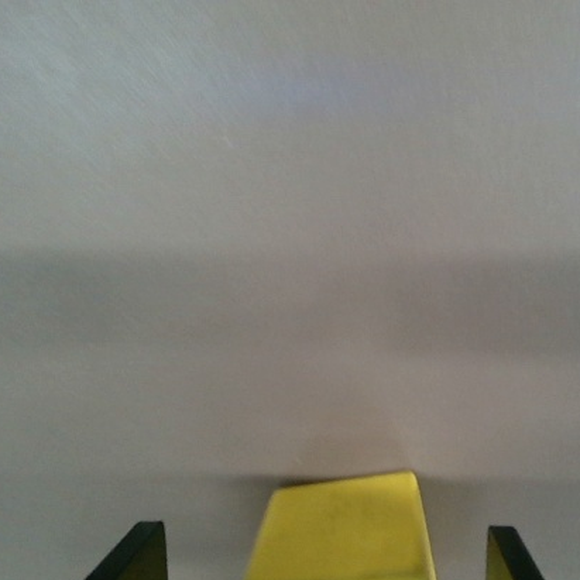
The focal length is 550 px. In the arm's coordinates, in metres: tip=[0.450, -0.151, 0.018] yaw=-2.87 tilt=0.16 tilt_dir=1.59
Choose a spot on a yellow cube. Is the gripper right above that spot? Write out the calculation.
Yellow cube: pixel (343, 579)
Spot straight below the gripper: (331, 539)
Gap right in the image ~ 0.005 m
Gap up in the image ~ 0.005 m, after correcting for the viewing angle (in raw pixels, the point is below the landing spot)
Image right, in the arm's axes = (cos(yaw), sin(yaw)) = (cos(-2.87), sin(-2.87)) = (-0.963, -0.268)
Image up, in the arm's axes = (-sin(yaw), cos(yaw)) = (0.268, -0.963)
Move = gap right * image right + gap up * image up = 0.005 * (-0.963, -0.268) + 0.005 * (0.268, -0.963) = (-0.003, -0.006) m
Target = tip + move = (0.450, -0.151) + (-0.003, -0.006) = (0.447, -0.157) m
Length of the move = sqrt((-0.003)**2 + (-0.006)**2) = 0.007 m
Lined up (within 0.02 m)? 0.007 < 0.02, so yes
